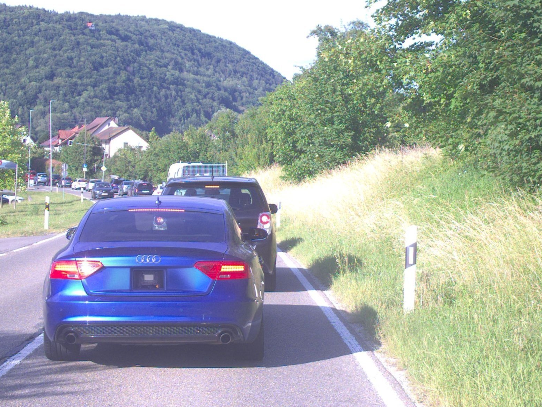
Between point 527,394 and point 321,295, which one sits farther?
point 321,295

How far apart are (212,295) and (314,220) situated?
27.1 m

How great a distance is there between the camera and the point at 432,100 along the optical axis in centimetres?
3208

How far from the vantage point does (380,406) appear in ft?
27.8

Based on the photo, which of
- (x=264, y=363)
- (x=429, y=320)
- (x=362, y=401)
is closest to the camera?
(x=362, y=401)

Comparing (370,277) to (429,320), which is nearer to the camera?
(429,320)

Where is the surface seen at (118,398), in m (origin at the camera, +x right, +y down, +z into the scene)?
(-1.07, 1.36, 8.41)

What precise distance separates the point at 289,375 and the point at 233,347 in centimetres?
56

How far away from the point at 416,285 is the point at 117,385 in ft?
24.7

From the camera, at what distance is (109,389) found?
8.90m

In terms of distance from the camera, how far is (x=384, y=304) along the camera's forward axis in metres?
13.7

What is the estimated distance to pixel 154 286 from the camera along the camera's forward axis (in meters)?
9.31

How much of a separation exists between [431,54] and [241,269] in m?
22.2

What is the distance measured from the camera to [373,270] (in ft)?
60.4

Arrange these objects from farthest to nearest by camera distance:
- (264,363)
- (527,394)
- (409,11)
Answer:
(409,11), (264,363), (527,394)

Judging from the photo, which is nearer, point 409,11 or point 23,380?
point 23,380

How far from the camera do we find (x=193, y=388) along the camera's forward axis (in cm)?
885

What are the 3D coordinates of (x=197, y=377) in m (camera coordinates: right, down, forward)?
(-0.58, 1.35, 9.35)

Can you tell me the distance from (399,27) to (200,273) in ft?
72.3

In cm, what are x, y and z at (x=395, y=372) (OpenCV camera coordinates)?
(102, 138, 984)

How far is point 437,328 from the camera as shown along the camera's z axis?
37.6 feet

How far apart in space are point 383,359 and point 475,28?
16870 millimetres

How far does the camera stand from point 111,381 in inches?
365
